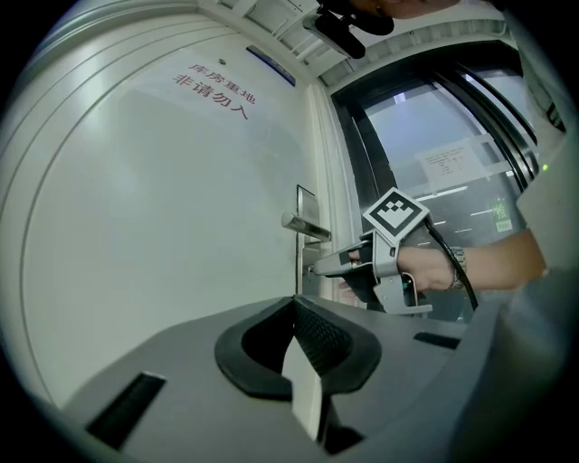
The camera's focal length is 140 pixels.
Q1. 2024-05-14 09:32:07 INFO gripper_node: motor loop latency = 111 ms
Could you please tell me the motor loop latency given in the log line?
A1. 111 ms

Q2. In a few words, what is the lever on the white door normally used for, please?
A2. Opening the door.

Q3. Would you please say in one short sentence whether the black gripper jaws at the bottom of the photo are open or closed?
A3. The gripper jaws look closed, with their tips meeting.

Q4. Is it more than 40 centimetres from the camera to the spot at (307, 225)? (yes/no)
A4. No.

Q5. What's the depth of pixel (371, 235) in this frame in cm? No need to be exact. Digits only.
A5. 17

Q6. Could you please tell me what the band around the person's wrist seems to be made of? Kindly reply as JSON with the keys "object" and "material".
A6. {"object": "wrist band", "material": "metal"}

